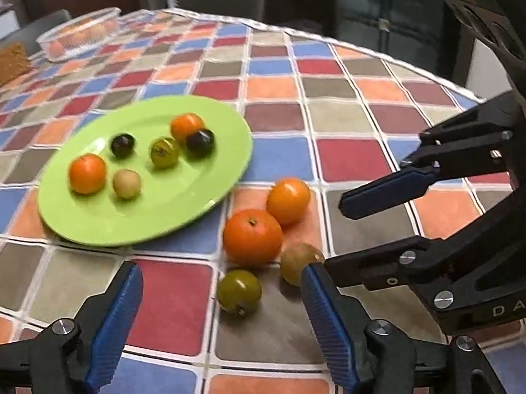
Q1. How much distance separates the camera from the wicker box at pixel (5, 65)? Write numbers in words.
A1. sixty-nine centimetres

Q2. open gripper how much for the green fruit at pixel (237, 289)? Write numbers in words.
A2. three centimetres

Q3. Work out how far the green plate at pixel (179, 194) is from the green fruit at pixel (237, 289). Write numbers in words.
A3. twelve centimetres

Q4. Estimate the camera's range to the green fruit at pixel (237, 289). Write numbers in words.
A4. seventeen centimetres

